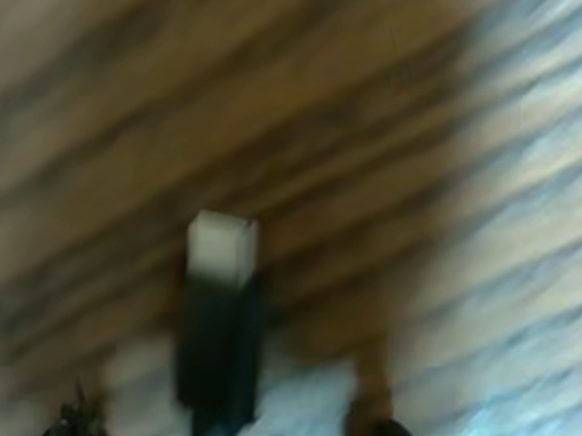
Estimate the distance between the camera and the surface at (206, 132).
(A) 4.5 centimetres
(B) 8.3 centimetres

B

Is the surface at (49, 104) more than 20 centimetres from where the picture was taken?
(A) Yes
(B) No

B

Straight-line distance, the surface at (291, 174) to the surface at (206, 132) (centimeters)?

1.2 centimetres

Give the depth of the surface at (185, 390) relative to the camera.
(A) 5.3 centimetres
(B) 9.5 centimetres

B

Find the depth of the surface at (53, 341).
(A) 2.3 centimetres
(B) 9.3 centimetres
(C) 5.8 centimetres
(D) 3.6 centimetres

B

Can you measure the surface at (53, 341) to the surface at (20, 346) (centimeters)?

0.5 centimetres

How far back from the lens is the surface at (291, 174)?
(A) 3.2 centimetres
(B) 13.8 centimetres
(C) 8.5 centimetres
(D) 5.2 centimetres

C

